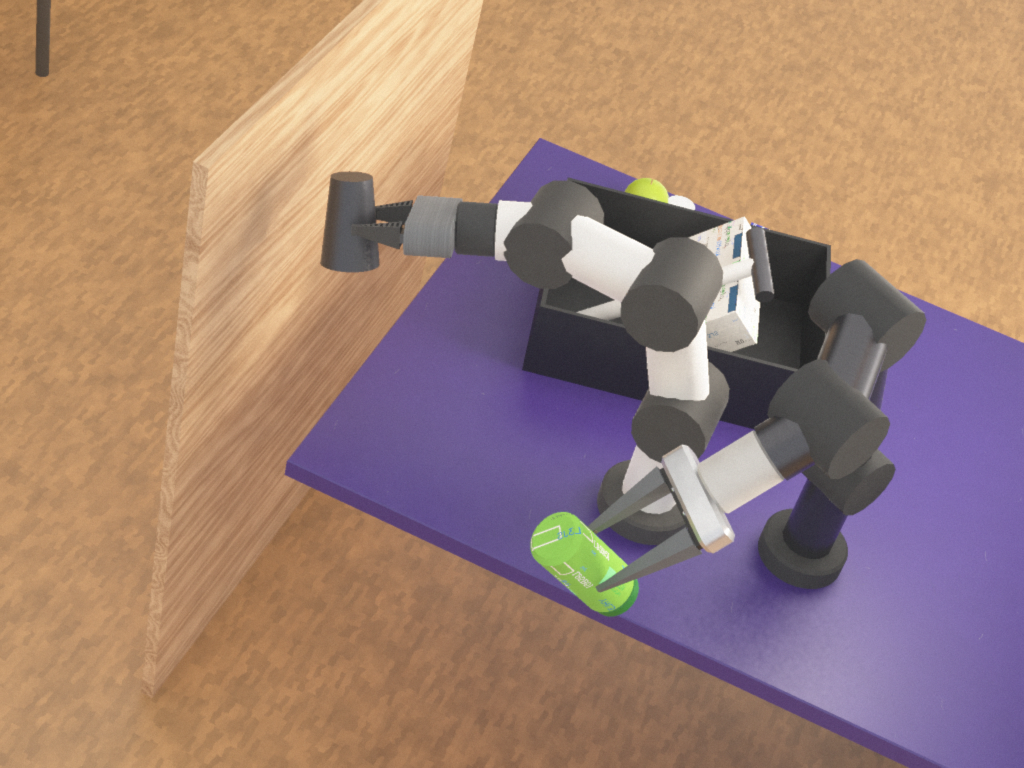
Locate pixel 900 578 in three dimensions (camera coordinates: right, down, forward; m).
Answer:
(0.507, 0.254, 2.301)

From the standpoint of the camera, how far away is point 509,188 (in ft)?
8.962

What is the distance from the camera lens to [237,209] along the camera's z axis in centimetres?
211.6

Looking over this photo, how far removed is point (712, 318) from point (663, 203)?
259 millimetres

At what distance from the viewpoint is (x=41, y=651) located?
267.8cm

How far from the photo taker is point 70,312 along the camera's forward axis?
3.213 metres

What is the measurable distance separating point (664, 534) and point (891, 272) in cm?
174.7

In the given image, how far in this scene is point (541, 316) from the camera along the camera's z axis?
237.0 centimetres

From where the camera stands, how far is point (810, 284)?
263.6 centimetres

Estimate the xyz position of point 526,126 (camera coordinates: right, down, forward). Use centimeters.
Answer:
(3.2, -57.3, 392.4)

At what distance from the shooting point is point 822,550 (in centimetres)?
223.6

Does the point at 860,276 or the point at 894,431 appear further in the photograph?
the point at 894,431

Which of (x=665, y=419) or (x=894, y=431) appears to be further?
(x=894, y=431)

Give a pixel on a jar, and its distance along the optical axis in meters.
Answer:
(581, 563), 1.840 meters

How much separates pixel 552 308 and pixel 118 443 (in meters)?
0.995

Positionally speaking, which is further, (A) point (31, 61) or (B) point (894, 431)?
(A) point (31, 61)

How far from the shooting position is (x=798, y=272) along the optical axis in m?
2.625

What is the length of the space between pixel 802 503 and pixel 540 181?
31.17 inches
